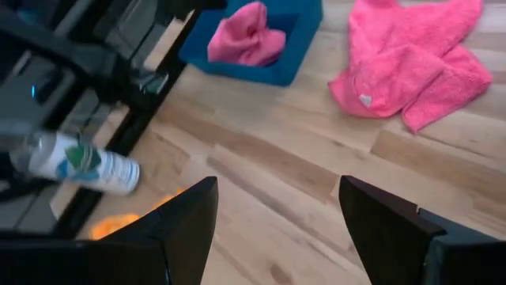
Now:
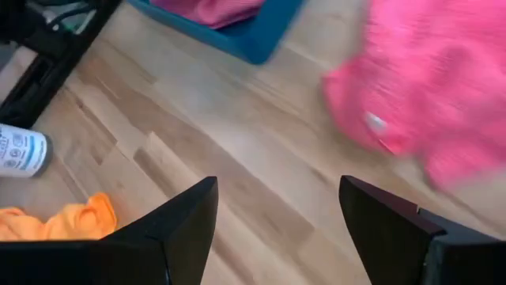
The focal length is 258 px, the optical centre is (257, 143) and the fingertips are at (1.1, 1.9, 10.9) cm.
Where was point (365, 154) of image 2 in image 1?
[365, 123]
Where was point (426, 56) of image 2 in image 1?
[387, 57]
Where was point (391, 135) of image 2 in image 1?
[378, 106]
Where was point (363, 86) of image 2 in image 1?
[353, 81]
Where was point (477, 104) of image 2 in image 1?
[424, 76]
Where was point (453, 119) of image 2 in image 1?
[412, 87]
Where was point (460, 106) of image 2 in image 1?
[414, 79]
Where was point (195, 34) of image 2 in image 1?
[240, 75]
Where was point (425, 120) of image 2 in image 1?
[396, 92]
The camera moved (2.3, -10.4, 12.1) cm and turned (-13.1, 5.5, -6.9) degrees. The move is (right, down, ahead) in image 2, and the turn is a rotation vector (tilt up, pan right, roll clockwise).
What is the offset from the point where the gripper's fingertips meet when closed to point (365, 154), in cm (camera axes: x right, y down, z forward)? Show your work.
Match in image 1: (365, 123)
Lens distortion: small
Corrected for the turn = (365, 123) rotated by (13.1, -5.5, 6.9) degrees = (346, 75)
Disparity in y = 75 - 154 = -79 px
Pixels from centre = 75 - 143 = -68 px
Depth = (focal length * move down - pixels from centre * move ahead) / disparity = (258 * (-10.4) - (-68) * 12.1) / (-79) = (-2683.2 - (-822.8)) / (-79) = -1860.4 / (-79) = 23.5 cm
Right of the camera = (x - centre x) * depth / focal length = (365 - 257) * 23.5 / 258 = 9.8 cm
Down from the camera = (y - centre y) * depth / focal length = (154 - 143) * 23.5 / 258 = 1.0 cm
From the fingertips = (right, down, depth) - fingertips = (9.8, 1.0, 23.5) - (1.1, 1.9, 10.9) = (8.7, -0.9, 12.6) cm
Between the fingers? no
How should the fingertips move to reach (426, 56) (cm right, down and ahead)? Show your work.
Match in image 1: (387, 57)
Lens distortion: small
Corrected for the turn = (387, 57) rotated by (13.1, -5.5, 6.9) degrees = (382, 7)
Disparity in y = 7 - 56 = -49 px
Pixels from centre = 7 - 143 = -136 px
Depth = (focal length * move down - pixels from centre * move ahead) / disparity = (258 * (-10.4) - (-136) * 12.1) / (-49) = (-2683.2 - (-1645.6)) / (-49) = -1037.6 / (-49) = 21.2 cm
Right of the camera ~ 14.0 cm
Down from the camera ~ -7.3 cm
From the fingertips = (right, down, depth) - fingertips = (14.0, -7.3, 21.2) - (1.1, 1.9, 10.9) = (12.9, -9.2, 10.3) cm
Between the fingers? no
